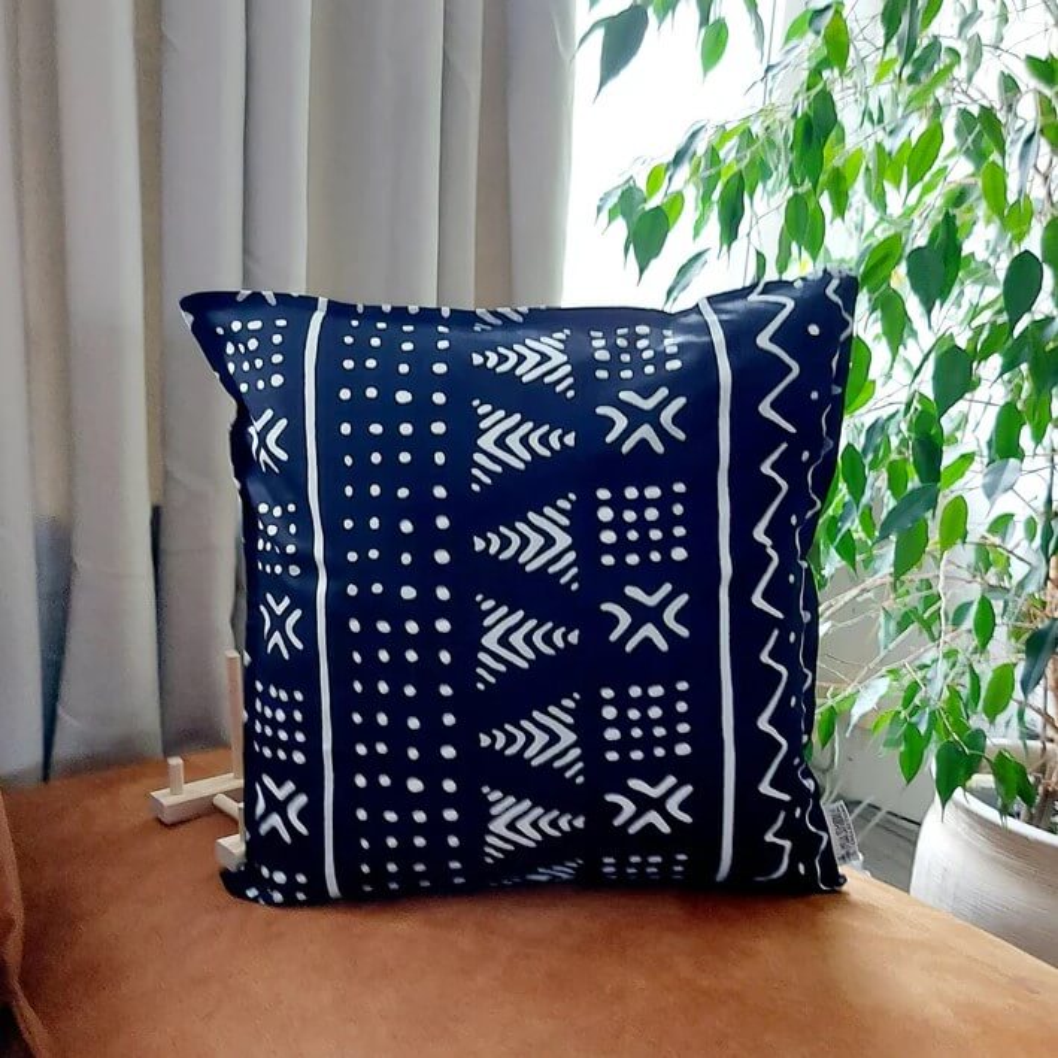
Question: Tell me if the green leaf at column 948, row 251 is nearer to the camera than 2 m.
A) No B) Yes
Answer: B) Yes

Question: What's the as-the-crow-flies distance from point column 666, row 839 to point column 1022, row 343?
A) 0.50 m B) 0.95 m
Answer: A) 0.50 m

Question: For this image, determine the depth of point column 666, row 839.
A) 1.16 m B) 1.78 m C) 0.75 m D) 2.73 m
Answer: A) 1.16 m

Question: In this picture, how far from the camera is point column 1022, row 343?
A) 1.29 m B) 0.62 m C) 0.30 m
Answer: A) 1.29 m

Question: Compared with point column 1013, row 897, is the square throw pillow farther from the camera?
A) No B) Yes
Answer: A) No

Question: How far is point column 470, row 779 from where the picture was taken?
A) 1.14 m B) 0.74 m
Answer: A) 1.14 m

Question: How far apart are the square throw pillow at column 529, row 590 and the green leaf at column 948, row 251 in real space, point to point?
A) 0.82 m B) 0.47 m
Answer: B) 0.47 m

